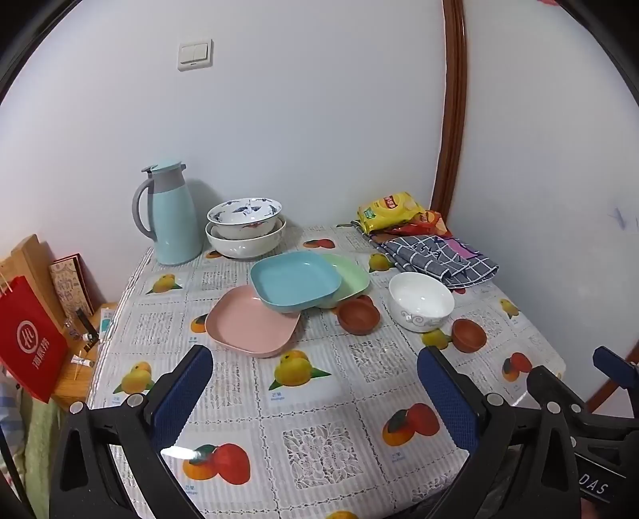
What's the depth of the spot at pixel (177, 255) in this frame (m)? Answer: 0.521 metres.
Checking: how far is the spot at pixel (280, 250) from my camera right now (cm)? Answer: 59.7 centimetres, roughly.
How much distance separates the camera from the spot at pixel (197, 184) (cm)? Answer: That's 57.3 centimetres.
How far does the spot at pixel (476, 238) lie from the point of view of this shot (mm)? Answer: The depth is 693 millimetres.
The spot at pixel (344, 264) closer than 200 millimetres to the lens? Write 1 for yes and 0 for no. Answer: 0
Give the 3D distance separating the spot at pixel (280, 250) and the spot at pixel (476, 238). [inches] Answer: Somewhere around 25.0 inches.
